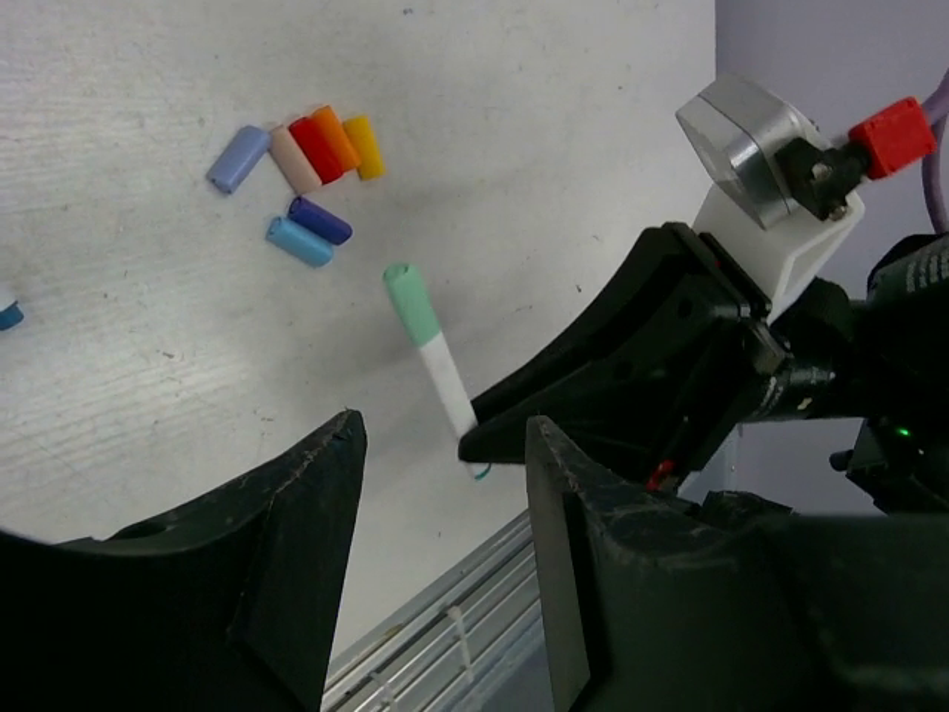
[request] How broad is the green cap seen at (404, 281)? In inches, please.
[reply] roughly 0.5 in
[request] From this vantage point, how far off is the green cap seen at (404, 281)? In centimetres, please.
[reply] Estimated at 19.2 cm.
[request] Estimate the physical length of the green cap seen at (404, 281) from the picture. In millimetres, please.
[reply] Best guess, 30 mm.
